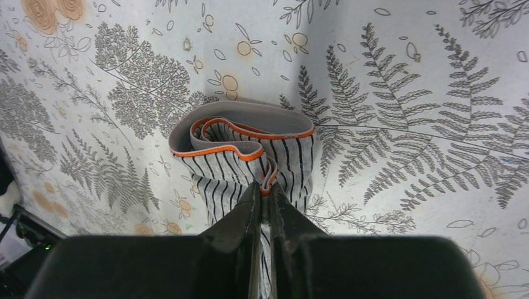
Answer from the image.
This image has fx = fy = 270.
(1) How far back from the lens is the striped underwear?
Solution: 5 inches
(2) Compared with the jaws, is the striped underwear on the left or the right?
Solution: left
